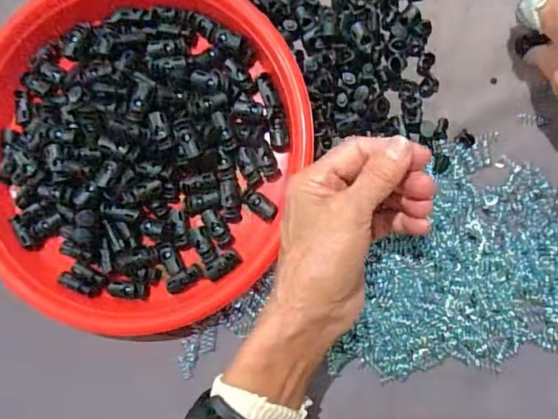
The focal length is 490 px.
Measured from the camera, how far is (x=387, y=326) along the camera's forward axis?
325mm

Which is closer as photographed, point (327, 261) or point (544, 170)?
point (327, 261)

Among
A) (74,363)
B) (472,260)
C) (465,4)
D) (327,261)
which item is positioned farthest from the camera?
(74,363)

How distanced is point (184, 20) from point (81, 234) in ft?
0.572

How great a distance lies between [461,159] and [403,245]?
2.89 inches

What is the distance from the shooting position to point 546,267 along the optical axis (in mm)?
310

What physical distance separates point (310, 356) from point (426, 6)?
263mm

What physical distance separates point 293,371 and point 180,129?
0.185 meters

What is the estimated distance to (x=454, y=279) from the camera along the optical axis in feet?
1.042

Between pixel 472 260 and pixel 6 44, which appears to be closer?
pixel 472 260

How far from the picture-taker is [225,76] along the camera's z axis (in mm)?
368

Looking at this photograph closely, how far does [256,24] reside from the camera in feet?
1.172

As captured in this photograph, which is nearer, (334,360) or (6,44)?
(334,360)

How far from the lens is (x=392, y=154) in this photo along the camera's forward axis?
0.266 m

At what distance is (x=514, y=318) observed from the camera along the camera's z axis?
0.316 m

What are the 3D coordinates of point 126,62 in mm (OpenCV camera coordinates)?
(-108, -104, 377)

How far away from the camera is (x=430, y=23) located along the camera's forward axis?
14.07 inches

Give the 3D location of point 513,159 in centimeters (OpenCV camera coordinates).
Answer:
(16.5, -3.5, 33.3)

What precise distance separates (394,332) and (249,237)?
124 millimetres

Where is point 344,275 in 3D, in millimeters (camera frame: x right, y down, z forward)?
(34, 34, 250)

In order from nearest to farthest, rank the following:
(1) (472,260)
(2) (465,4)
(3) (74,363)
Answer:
1. (1) (472,260)
2. (2) (465,4)
3. (3) (74,363)

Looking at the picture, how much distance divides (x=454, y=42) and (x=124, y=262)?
0.946 ft

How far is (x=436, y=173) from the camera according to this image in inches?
13.21
